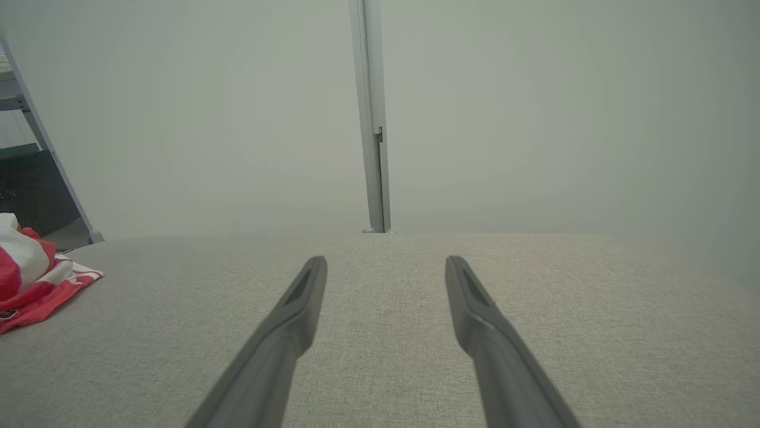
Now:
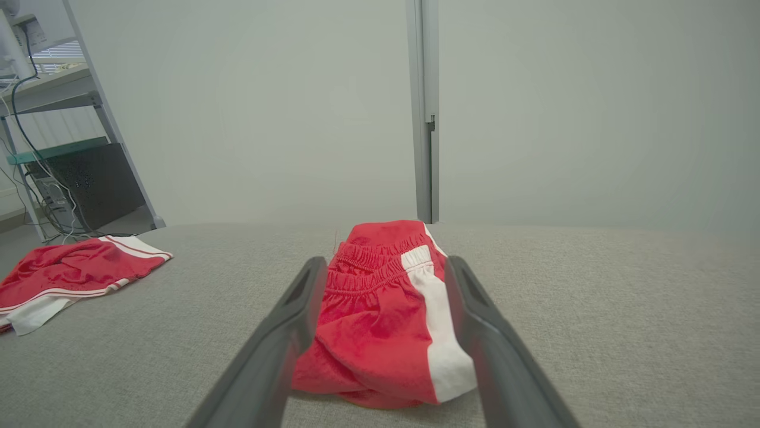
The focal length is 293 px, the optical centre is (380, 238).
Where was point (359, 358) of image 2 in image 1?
hidden
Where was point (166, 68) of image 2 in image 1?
[102, 72]
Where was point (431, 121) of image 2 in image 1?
[379, 133]
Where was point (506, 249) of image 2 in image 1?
[442, 256]
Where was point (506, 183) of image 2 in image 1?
[450, 192]
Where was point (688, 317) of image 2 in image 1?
[592, 313]
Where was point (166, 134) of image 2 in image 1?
[102, 141]
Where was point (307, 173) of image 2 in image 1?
[257, 182]
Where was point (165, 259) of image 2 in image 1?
[94, 278]
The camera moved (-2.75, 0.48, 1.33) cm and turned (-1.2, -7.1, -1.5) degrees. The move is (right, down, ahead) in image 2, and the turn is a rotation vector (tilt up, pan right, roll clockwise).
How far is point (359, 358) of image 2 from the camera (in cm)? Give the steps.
Match in image 1: hidden, so can't triangulate
Estimated depth ~ 17.6 cm
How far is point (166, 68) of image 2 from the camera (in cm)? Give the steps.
Match in image 1: (102, 72)
Lens distortion: too large to triangulate
Estimated depth ~ 77.8 cm
